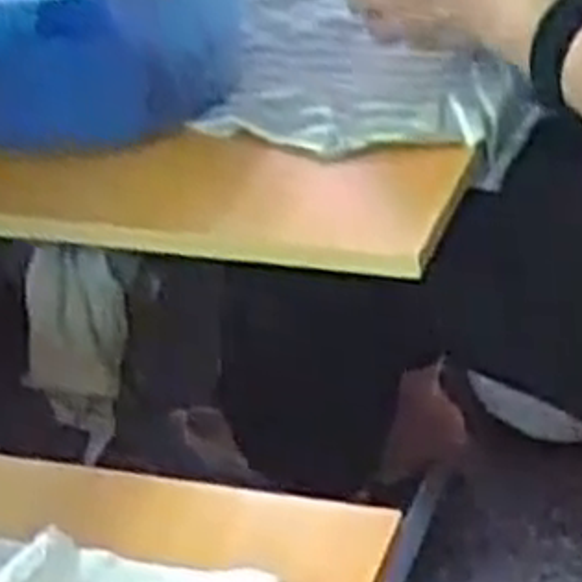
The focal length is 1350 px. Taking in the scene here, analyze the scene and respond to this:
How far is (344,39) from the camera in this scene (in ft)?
2.777

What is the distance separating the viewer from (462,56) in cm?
77.6

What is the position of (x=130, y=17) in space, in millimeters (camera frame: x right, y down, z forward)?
(-84, -144, 751)

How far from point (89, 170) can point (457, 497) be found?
1.843 ft

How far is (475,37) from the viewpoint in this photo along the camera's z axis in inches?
29.63

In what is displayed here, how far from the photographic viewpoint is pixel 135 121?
2.593 feet

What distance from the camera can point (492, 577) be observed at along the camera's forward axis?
1194 mm

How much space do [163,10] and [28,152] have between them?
4.69 inches

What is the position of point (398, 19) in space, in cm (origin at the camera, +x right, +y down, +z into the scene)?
(6.0, -14.9, 76.6)

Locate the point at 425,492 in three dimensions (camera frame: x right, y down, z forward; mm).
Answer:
(123, 184, 1225)

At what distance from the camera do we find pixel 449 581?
1.189m

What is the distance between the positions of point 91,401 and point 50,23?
0.346 metres

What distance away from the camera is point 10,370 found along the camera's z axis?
0.983 meters

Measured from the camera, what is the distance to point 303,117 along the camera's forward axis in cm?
78.3

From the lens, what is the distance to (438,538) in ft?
3.951

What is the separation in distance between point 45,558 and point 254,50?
0.437m
